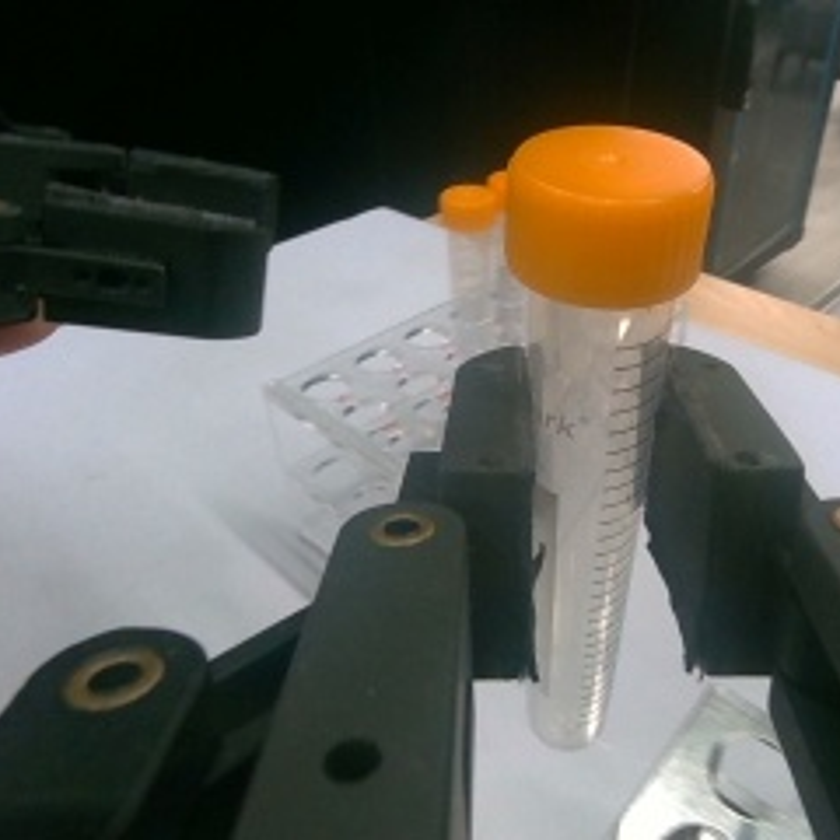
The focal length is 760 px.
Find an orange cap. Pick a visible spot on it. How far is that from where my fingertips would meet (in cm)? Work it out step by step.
Where the fingertips would meet: at (595, 464), depth ≈ 11.2 cm
Orange cap: at (610, 183), depth ≈ 6.4 cm
Forward = object depth - fingertip depth = 6.4 - 11.2 = -4.8 cm
Right of the fingertips ≈ -0.3 cm
Down from the fingertips ≈ -2.6 cm
Distance = sqrt(forward^2 + right^2 + down^2) = sqrt((-4.8)^2 + (-0.3)^2 + (-2.6)^2) = 5.5 cm
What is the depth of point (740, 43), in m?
1.355
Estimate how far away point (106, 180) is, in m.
0.199
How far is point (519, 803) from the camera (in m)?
0.223
